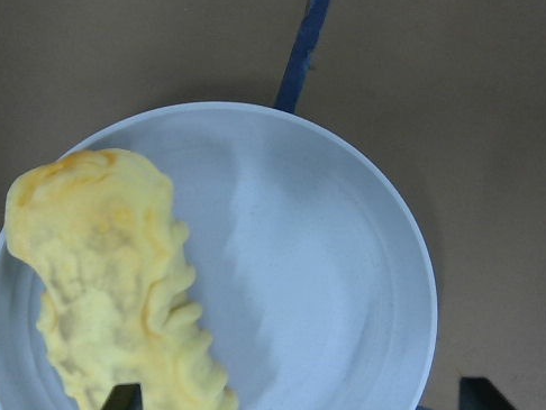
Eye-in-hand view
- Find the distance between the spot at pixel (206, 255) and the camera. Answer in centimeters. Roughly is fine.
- 25 centimeters
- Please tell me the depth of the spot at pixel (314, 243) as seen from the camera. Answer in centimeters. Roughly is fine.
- 25 centimeters
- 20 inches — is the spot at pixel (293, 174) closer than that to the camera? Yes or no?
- yes
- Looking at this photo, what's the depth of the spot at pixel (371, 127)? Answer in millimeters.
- 254 millimeters
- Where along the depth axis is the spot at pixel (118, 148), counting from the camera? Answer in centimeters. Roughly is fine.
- 21 centimeters
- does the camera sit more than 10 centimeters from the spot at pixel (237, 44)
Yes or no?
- yes
